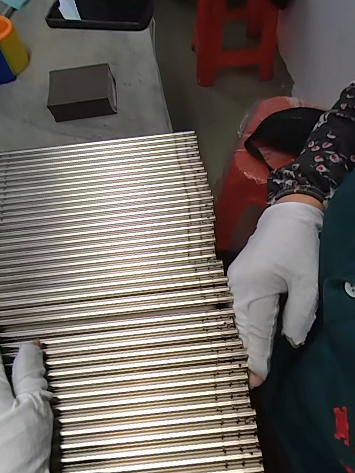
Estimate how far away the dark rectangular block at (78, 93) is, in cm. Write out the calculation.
Edges: (47, 98), (116, 89)
True size ~ 8.9 cm
Apparent size = sqrt((116 - 47)**2 + (98 - 89)**2) = 70 px
Focal length ~ 290 px
Depth = focal length * true size / apparent size = 290 * 8.9 / 70 = 36.9 cm
